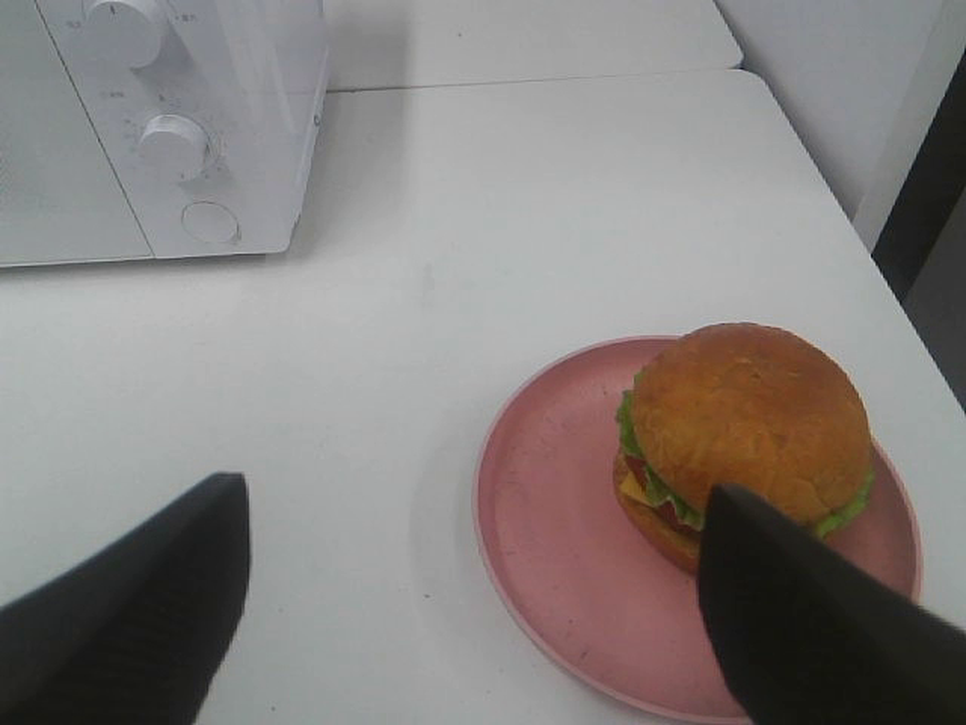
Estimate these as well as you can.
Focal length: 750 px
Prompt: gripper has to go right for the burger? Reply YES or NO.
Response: YES

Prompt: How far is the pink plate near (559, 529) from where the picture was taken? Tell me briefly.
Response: I'd say 0.355 meters.

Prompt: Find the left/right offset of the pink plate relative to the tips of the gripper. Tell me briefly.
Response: My estimate is 0.040 meters to the right.

